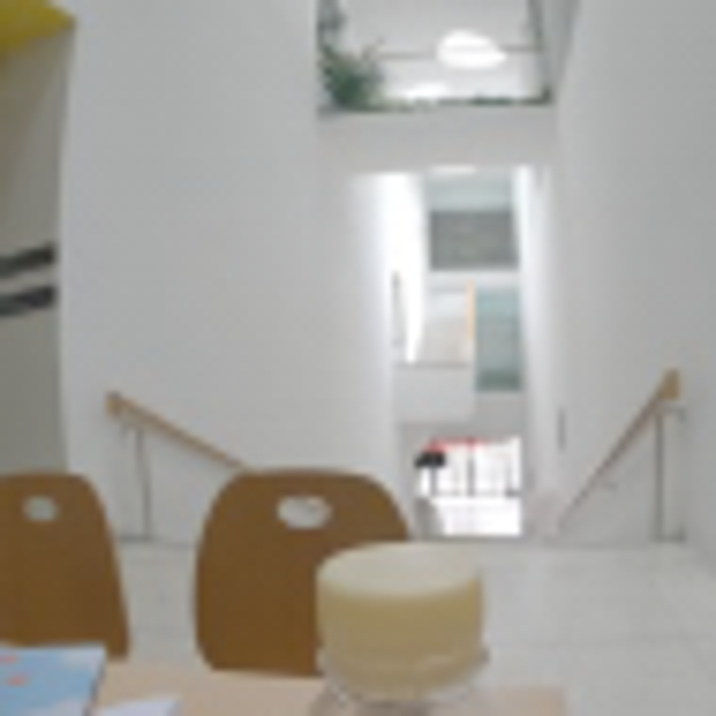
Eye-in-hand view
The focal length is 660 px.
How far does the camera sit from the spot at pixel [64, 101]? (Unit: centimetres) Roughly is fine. It's roughly 364 centimetres from the lens.
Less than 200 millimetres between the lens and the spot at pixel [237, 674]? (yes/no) No
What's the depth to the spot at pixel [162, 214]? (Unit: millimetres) Roughly 4589 millimetres.
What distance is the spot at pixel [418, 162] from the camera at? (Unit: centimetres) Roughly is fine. Roughly 740 centimetres from the viewpoint.
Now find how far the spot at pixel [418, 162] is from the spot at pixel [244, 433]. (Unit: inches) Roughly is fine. Around 150 inches.
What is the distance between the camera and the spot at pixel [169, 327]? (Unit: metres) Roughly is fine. About 4.64 metres.
